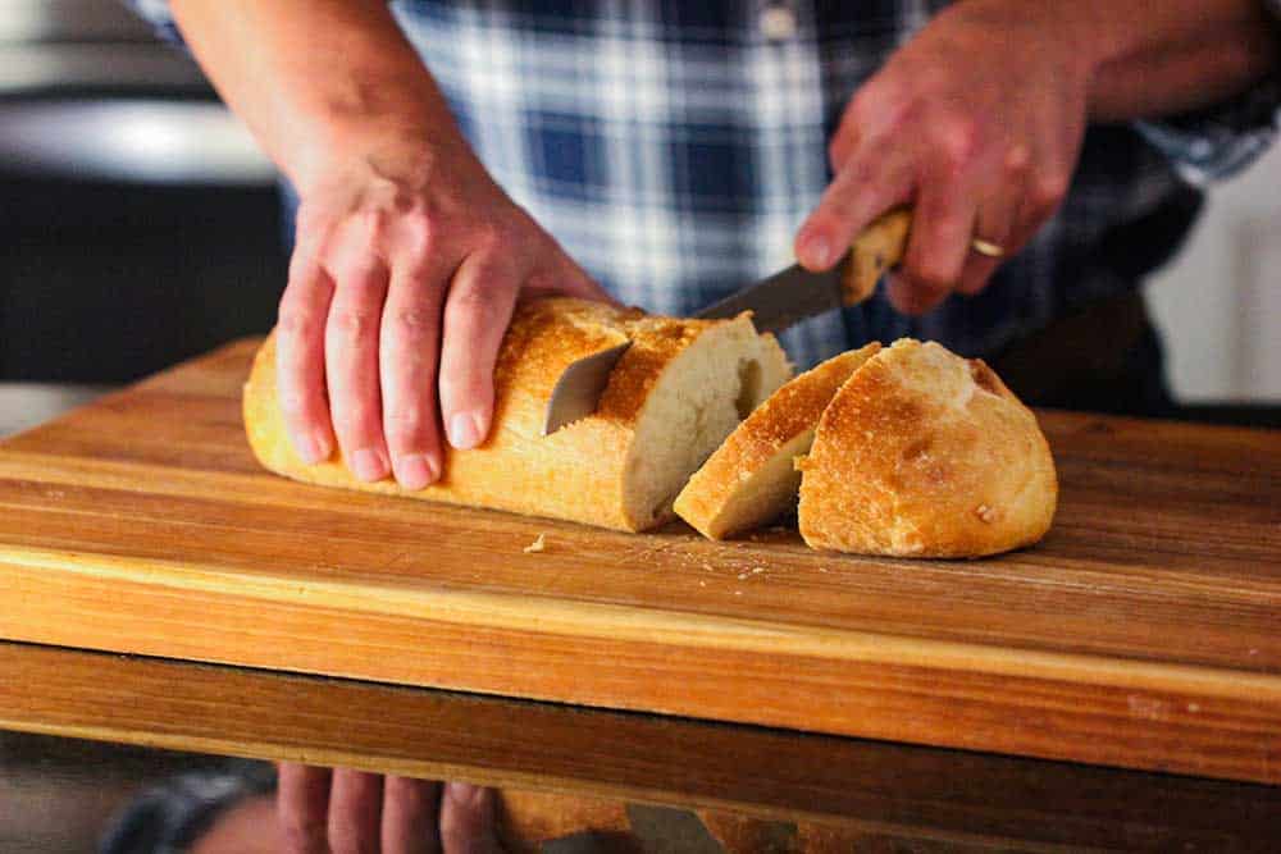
Query: Edge to edge, how wide is the bread end piece at (926, 462)? Answer in meters. Just the number.
Result: 0.098
Query: Looking at this picture, how long is the sliced bread slice? Answer in meters. Just the number.
Result: 0.102
Query: How about the bread loaf at (586, 451), does it exceed 0.14 m across? Return a boolean.
Result: false
Query: how long the bread loaf at (586, 451) in real life
Answer in meters. Just the number.
Result: 0.224
